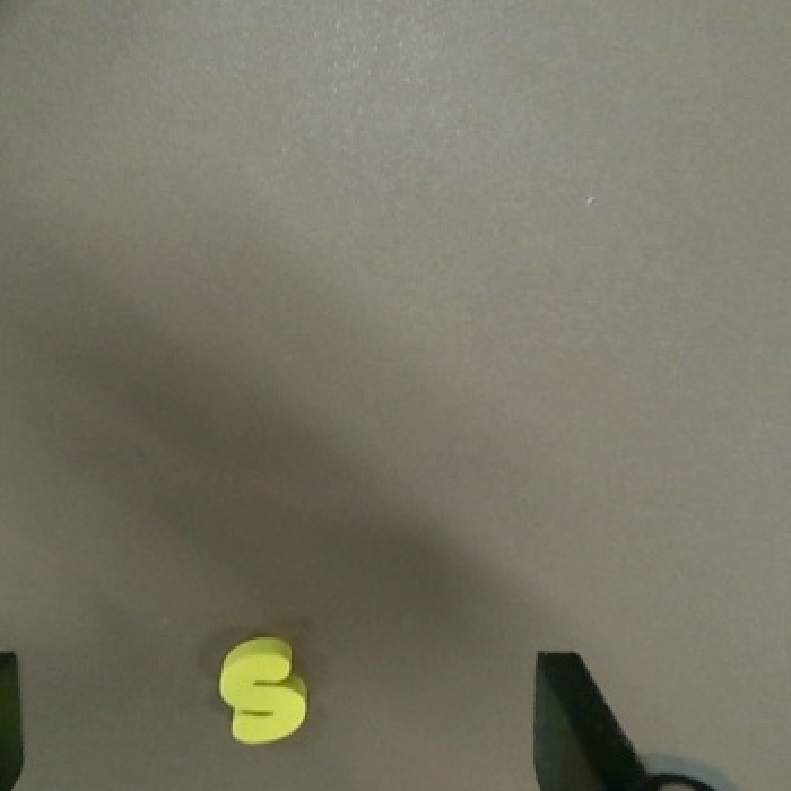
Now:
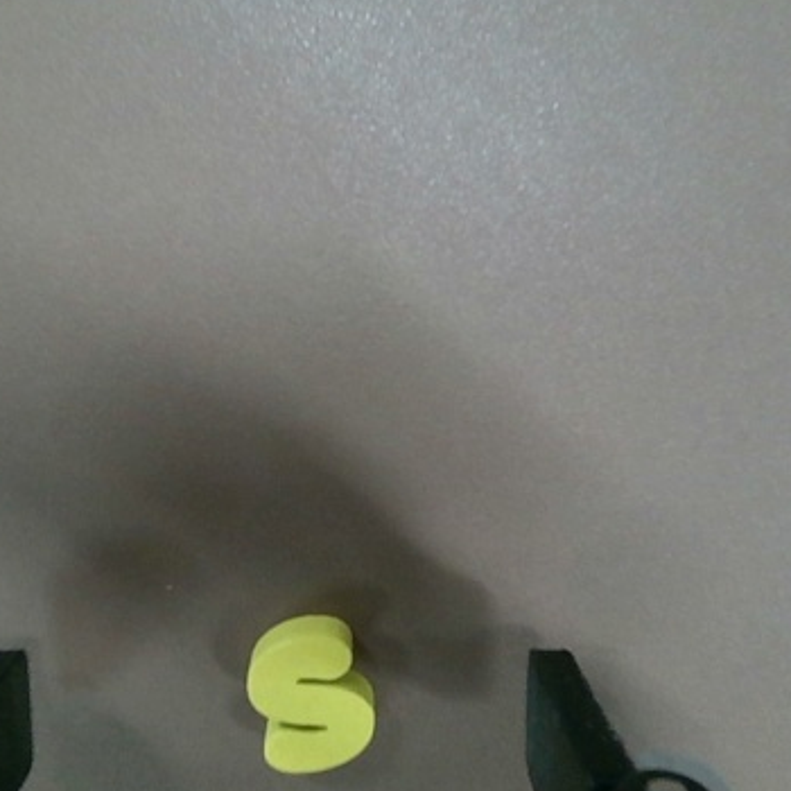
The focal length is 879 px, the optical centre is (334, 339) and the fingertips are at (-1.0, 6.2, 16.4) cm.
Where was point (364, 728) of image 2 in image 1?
[299, 713]
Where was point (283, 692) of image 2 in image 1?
[244, 690]
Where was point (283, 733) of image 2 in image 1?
[244, 717]
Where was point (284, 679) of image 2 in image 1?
[244, 682]
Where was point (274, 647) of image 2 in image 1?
[237, 662]
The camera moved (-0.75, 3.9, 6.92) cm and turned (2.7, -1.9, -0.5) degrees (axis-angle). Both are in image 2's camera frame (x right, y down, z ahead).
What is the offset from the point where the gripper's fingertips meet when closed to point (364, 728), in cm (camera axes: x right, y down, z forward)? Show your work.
Same point in image 1: (299, 713)
Lens distortion: small
With the camera's turn undone = (299, 713) rotated by (-2.7, 1.9, 0.5) degrees = (324, 762)
Shift in x = 324 - 364 = -40 px
Pixels from centre = 324 - 334 = -10 px
Depth = (focal length * move right - pixels from centre * move ahead) / shift = (879 * (-0.75) - (-10) * 6.92) / (-40) = (-659.25 - (-69.2)) / (-40) = -590.05 / (-40) = 14.8 cm
Right of the camera = (x - centre x) * depth / focal length = (364 - 334) * 14.8 / 879 = 0.5 cm
Down from the camera = (y - centre y) * depth / focal length = (728 - 339) * 14.8 / 879 = 6.5 cm
From the fingertips = (right, down, depth) - fingertips = (0.5, 6.5, 14.8) - (-1.0, 6.2, 16.4) = (1.5, 0.3, -1.6) cm
Between the fingers? yes
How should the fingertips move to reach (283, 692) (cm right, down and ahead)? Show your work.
Same point in image 1: (244, 690)
Lens distortion: small
With the camera's turn undone = (244, 690) rotated by (-2.7, 1.9, 0.5) degrees = (269, 737)
Shift in y = 737 - 692 = 45 px
Pixels from centre = 737 - 339 = 398 px
Depth = (focal length * move down - pixels from centre * move ahead) / shift = (879 * 3.9 - 398 * 6.92) / 45 = (3428.1 - 2754.16) / 45 = 673.94 / 45 = 15.0 cm
Right of the camera = (x - centre x) * depth / focal length = (283 - 334) * 15.0 / 879 = -0.9 cm
Down from the camera = (y - centre y) * depth / focal length = (692 - 339) * 15.0 / 879 = 6.0 cm
From the fingertips = (right, down, depth) - fingertips = (-0.9, 6.0, 15.0) - (-1.0, 6.2, 16.4) = (0.1, -0.2, -1.4) cm
Between the fingers? yes
